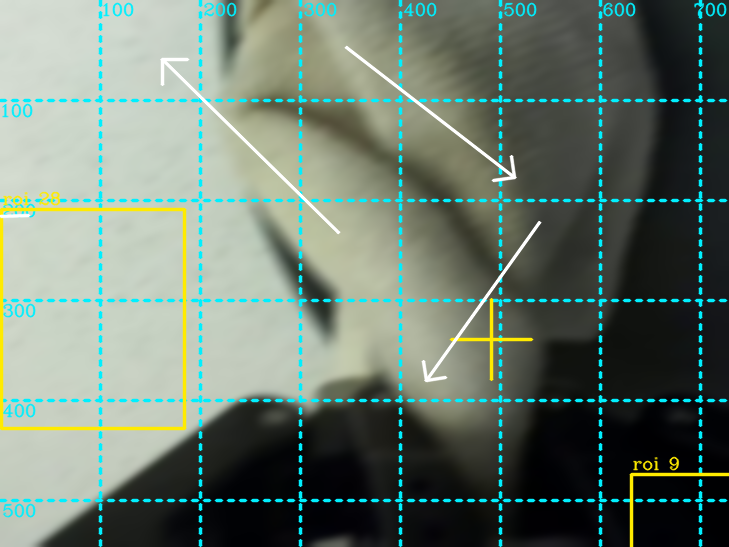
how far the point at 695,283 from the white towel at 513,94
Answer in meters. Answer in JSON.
{"result_m": 0.097}

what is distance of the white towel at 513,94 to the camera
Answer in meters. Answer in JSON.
{"result_m": 0.142}

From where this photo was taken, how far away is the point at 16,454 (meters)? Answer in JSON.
{"result_m": 0.336}

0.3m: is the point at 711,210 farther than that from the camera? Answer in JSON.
{"result": false}

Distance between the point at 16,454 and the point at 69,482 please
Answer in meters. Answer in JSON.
{"result_m": 0.028}

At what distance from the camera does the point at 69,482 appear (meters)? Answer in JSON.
{"result_m": 0.334}

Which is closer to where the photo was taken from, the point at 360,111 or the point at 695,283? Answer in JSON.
{"result": "point at 360,111"}

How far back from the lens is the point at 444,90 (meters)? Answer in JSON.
{"result_m": 0.135}

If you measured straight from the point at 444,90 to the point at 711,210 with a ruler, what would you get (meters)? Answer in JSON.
{"result_m": 0.099}

